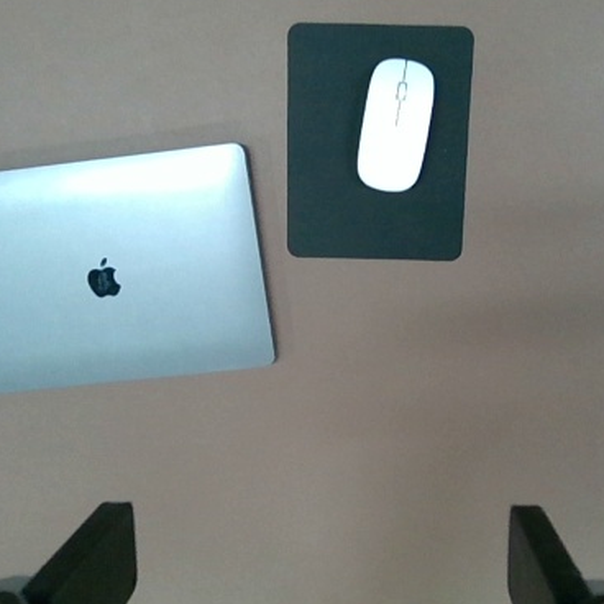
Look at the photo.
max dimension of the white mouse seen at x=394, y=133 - 11.4 centimetres
